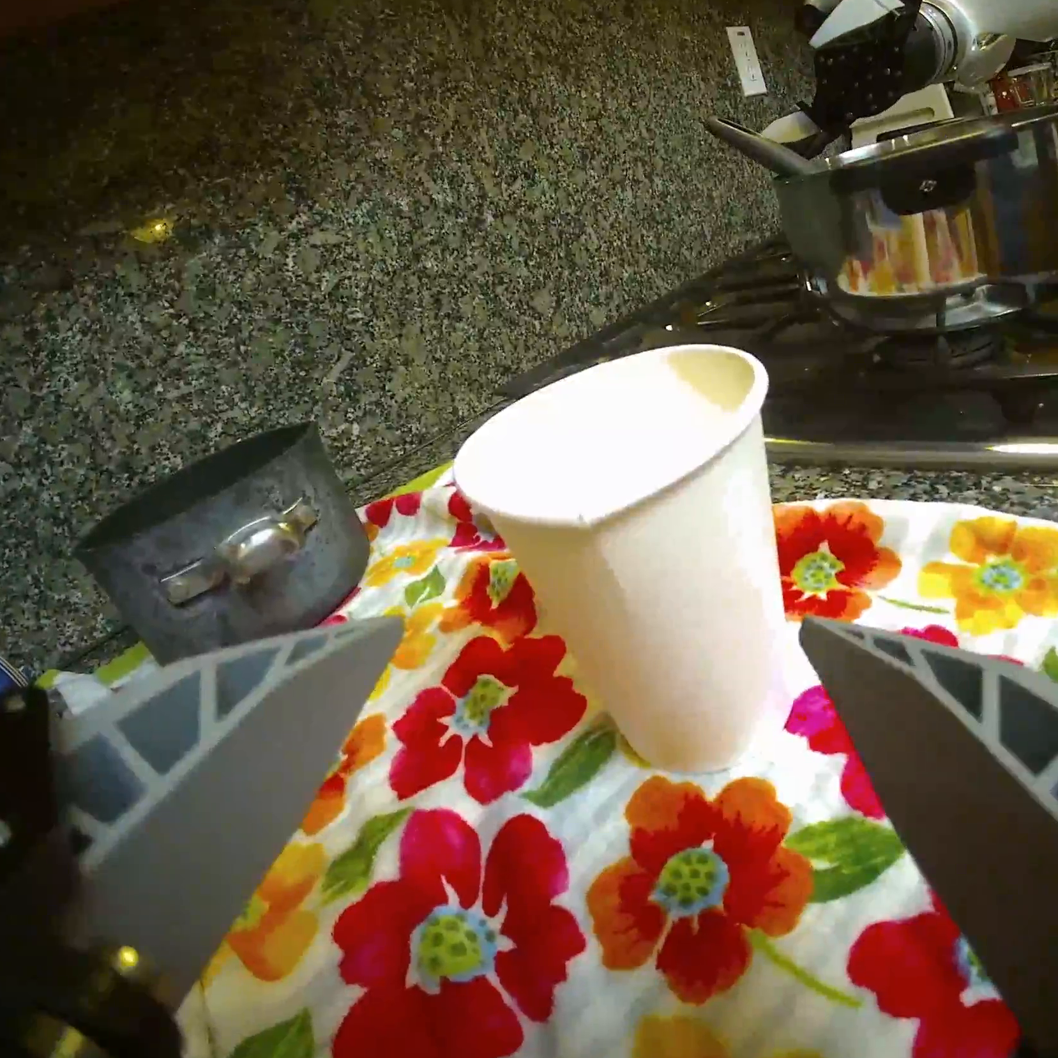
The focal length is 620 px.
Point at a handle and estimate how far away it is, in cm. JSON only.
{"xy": [267, 541], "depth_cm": 18.7}
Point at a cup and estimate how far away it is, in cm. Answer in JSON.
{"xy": [698, 633], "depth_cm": 14.6}
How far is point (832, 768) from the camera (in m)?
0.165
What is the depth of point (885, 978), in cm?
11.2
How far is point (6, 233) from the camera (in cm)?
36.6
